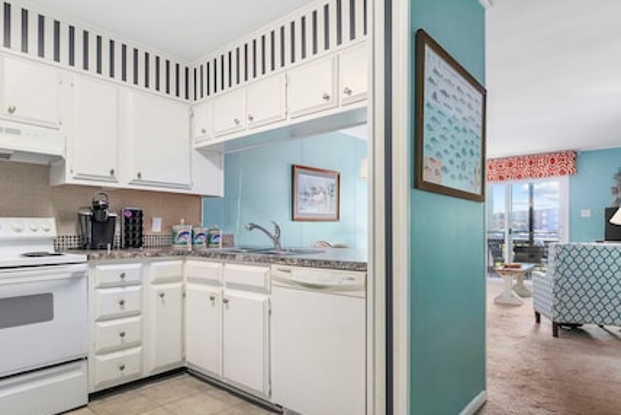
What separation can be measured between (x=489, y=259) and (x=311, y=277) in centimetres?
731

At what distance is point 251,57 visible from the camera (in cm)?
301

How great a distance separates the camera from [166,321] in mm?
2714

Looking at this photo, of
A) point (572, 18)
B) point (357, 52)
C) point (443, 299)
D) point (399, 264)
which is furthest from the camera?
point (572, 18)

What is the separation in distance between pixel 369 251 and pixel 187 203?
7.47ft

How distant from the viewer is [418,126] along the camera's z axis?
177 cm

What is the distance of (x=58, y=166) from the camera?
8.89ft

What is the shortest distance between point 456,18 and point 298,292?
1613mm

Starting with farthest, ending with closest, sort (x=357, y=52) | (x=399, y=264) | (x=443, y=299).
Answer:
(x=357, y=52) → (x=443, y=299) → (x=399, y=264)

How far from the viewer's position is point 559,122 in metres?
5.49

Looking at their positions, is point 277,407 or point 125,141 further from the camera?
point 125,141

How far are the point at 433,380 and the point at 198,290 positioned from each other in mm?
1573

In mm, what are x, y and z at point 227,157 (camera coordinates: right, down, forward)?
(-745, -433, 3671)

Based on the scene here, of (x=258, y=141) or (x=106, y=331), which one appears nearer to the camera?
(x=106, y=331)

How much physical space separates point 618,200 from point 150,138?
279 inches

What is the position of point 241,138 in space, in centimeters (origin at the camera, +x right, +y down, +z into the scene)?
(-52, -50, 311)

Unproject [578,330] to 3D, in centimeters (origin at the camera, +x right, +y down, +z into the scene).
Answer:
(267, 124, 430)

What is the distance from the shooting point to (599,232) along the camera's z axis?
7.03 meters

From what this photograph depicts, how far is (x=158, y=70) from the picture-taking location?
10.7 feet

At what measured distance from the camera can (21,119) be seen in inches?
97.1

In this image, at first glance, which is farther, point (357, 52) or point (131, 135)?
point (131, 135)

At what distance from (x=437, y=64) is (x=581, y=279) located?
299 centimetres

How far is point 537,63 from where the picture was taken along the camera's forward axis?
11.8 feet
